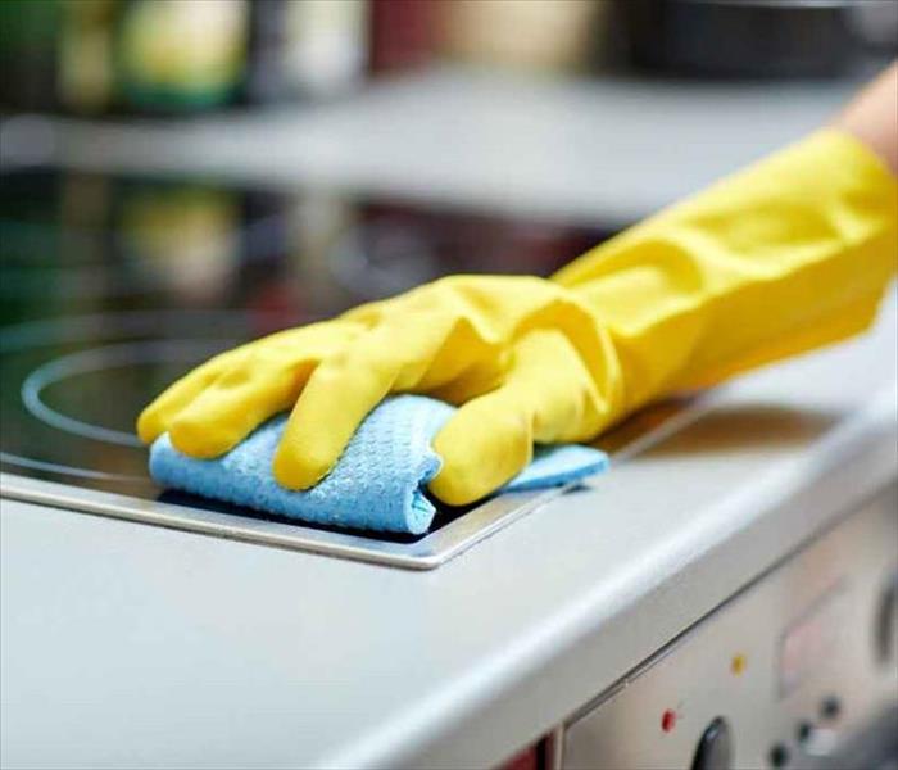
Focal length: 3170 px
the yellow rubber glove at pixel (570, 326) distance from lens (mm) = 1146
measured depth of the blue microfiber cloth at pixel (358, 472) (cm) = 103
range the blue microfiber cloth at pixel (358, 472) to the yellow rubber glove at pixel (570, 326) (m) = 0.14
